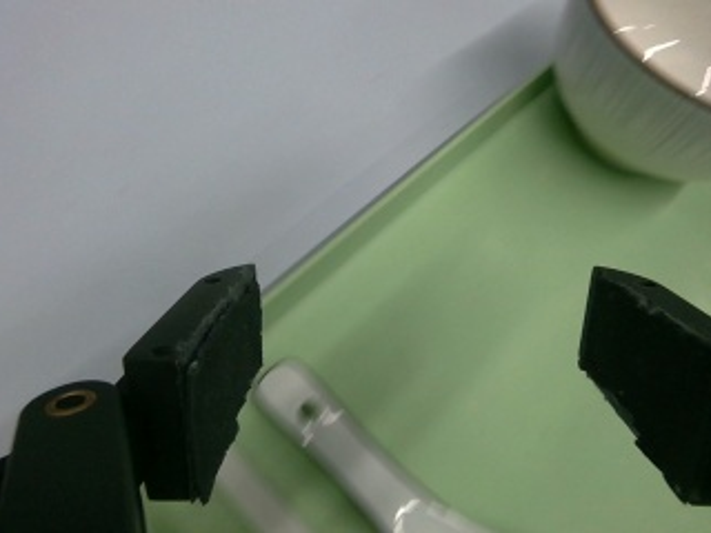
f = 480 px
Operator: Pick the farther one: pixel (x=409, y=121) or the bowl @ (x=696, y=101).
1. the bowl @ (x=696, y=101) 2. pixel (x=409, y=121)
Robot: 2. pixel (x=409, y=121)
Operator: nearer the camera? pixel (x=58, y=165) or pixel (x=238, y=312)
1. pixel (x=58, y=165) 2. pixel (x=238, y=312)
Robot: 2. pixel (x=238, y=312)
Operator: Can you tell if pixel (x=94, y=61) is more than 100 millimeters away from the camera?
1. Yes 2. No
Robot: 1. Yes
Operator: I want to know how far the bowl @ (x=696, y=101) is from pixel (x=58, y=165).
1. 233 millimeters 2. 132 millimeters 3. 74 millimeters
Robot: 1. 233 millimeters
